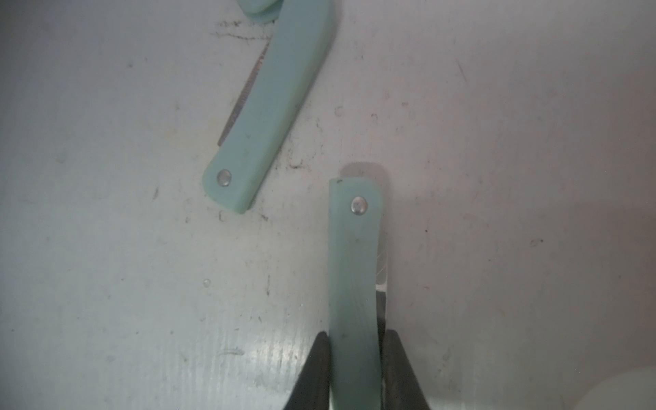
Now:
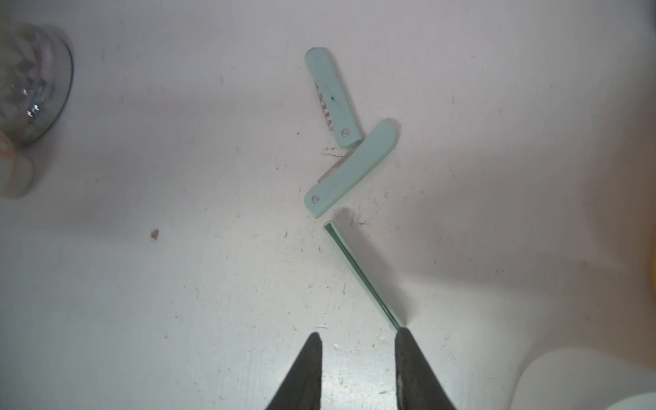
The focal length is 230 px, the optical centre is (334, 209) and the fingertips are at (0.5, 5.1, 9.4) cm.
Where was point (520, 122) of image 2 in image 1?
out of view
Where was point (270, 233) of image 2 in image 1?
[127, 191]
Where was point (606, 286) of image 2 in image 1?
out of view
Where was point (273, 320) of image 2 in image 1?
[144, 347]
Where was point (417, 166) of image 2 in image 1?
[396, 58]
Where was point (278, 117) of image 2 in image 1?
out of view
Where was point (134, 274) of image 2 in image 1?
out of view
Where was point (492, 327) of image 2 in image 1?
[521, 334]
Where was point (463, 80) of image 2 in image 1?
out of view
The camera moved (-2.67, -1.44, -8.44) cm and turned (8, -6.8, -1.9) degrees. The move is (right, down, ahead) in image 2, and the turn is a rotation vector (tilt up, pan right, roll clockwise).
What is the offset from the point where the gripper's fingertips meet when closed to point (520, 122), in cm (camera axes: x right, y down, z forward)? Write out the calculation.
Match in image 1: out of view, so can't triangulate
Depth by eye ~ 17.7 cm
Right of the camera ~ 14.3 cm
Down from the camera ~ -6.3 cm
Offset = (right, down, depth) - fingertips = (14.3, -6.3, 17.7) - (0.5, 5.1, 9.4) = (13.8, -11.4, 8.3) cm
Between the fingers? no
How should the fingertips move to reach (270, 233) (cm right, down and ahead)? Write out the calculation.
Match in image 1: (127, 191)
Lens distortion: small
Without the rotation = (127, 191) rotated by (-8, 6.8, 1.9) degrees = (172, 218)
Disparity in x = 172 - 270 = -98 px
Pixels from centre = 172 - 334 = -162 px
Depth = (focal length * move right - pixels from centre * move ahead) / disparity = (230 * (-2.67) - (-162) * (-8.44)) / (-98) = (-614.1 - 1367.28) / (-98) = -1981.38 / (-98) = 20.2 cm
Right of the camera ~ -5.7 cm
Down from the camera ~ 1.9 cm
Offset = (right, down, depth) - fingertips = (-5.7, 1.9, 20.2) - (0.5, 5.1, 9.4) = (-6.2, -3.2, 10.8) cm
Between the fingers? no
